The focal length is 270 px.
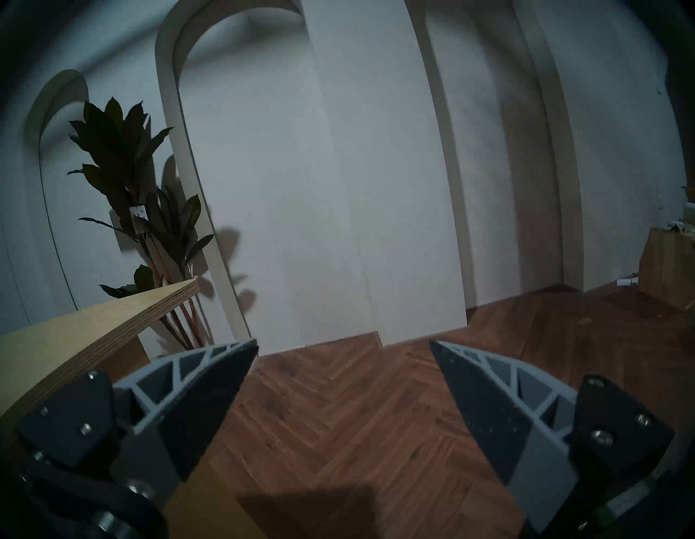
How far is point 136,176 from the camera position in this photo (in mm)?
1089

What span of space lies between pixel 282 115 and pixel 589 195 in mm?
1773

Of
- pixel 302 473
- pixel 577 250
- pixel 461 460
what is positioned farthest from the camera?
pixel 577 250

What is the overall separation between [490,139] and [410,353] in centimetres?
127.0

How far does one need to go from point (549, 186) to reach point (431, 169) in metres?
0.846

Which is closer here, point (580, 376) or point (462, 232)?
point (580, 376)

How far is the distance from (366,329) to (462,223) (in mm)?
858

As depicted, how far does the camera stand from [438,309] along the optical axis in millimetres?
1415

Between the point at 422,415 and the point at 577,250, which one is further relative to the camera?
the point at 577,250

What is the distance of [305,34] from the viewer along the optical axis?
1.245m

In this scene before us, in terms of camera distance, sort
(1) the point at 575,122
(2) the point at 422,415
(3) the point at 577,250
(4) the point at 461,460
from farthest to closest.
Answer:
1. (3) the point at 577,250
2. (1) the point at 575,122
3. (2) the point at 422,415
4. (4) the point at 461,460

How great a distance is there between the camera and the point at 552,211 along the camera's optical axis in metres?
1.477

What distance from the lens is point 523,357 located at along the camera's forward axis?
106.6cm

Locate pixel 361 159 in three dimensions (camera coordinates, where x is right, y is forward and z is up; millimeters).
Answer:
(86, 1238, 522)

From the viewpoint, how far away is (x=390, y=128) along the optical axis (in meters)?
1.206

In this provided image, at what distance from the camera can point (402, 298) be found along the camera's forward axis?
140.0cm

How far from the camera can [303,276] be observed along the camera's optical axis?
5.100 feet

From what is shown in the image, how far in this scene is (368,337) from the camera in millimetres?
1581

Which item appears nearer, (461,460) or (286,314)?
(461,460)

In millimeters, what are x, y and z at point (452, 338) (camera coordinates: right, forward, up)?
(573, 1353, -367)

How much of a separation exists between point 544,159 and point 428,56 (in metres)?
0.904

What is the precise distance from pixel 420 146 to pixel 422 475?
131.6cm

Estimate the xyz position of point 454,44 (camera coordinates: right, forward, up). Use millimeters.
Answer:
(621, 1271, 1265)
